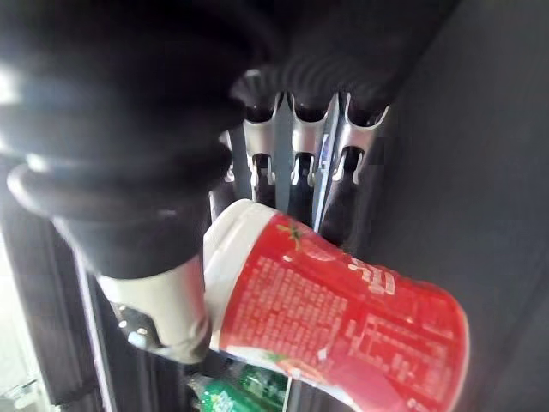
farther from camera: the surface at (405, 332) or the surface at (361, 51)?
The surface at (405, 332)
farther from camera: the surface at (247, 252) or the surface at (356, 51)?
The surface at (247, 252)
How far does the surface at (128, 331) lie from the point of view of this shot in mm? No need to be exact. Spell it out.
Seventy-one millimetres
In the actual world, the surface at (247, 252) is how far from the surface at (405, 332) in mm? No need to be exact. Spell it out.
Fifty-nine millimetres
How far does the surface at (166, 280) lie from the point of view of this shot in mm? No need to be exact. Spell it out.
Sixty-three millimetres
